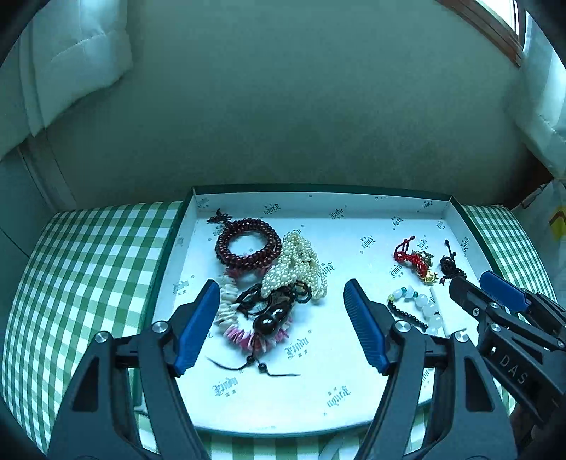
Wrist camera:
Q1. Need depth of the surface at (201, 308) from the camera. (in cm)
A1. 8.9

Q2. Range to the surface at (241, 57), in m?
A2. 0.246

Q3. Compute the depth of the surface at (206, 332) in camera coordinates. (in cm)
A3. 9.0

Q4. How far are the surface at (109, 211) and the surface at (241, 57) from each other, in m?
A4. 0.294

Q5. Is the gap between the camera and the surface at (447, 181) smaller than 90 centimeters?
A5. Yes.

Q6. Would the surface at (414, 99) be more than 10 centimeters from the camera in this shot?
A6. Yes.

